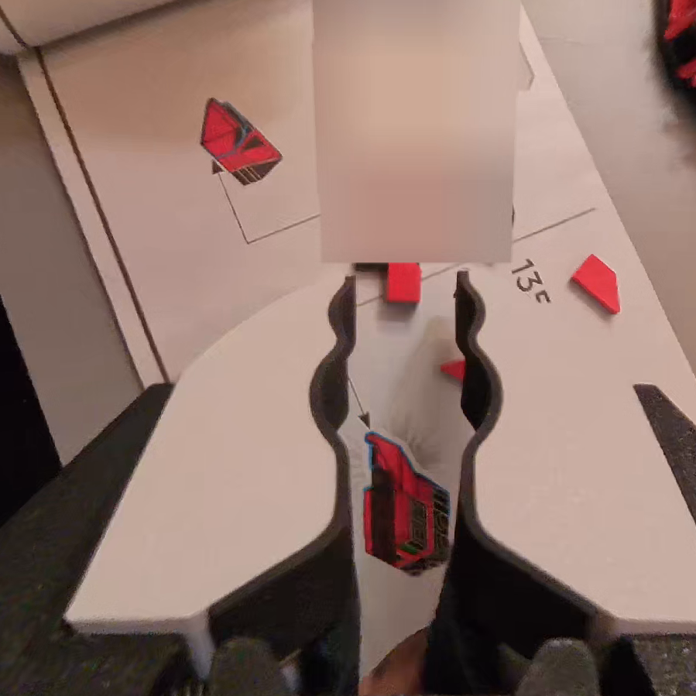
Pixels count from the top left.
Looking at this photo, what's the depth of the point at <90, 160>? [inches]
6.4 inches
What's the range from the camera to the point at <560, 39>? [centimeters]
15.9 centimeters
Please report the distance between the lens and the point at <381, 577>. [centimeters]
15.1 centimeters
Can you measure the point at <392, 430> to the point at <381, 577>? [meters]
0.034 meters
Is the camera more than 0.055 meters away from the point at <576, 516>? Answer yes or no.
yes
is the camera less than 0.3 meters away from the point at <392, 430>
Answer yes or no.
yes
